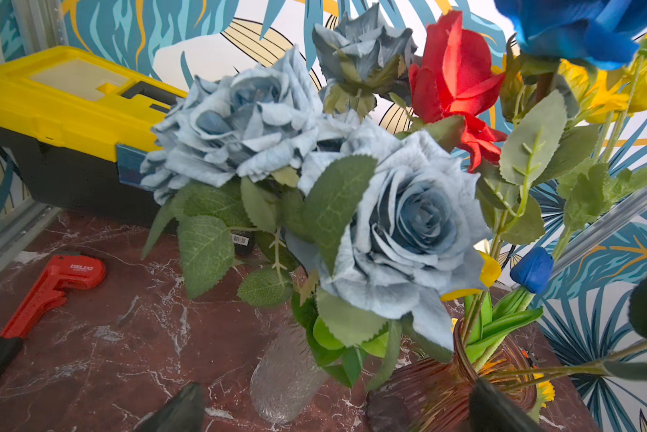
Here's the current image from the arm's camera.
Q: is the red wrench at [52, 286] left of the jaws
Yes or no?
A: yes
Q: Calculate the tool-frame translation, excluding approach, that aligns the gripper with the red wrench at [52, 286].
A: 35.4 centimeters to the left / 11.3 centimeters down
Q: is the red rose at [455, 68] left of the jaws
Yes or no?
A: no
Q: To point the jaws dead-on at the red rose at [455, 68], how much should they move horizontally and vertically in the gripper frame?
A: 6.7 centimeters to the right / 9.9 centimeters up
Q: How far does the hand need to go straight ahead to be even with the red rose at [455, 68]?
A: roughly 11.1 centimeters
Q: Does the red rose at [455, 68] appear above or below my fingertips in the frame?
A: above
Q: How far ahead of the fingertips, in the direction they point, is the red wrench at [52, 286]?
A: roughly 21.2 centimeters
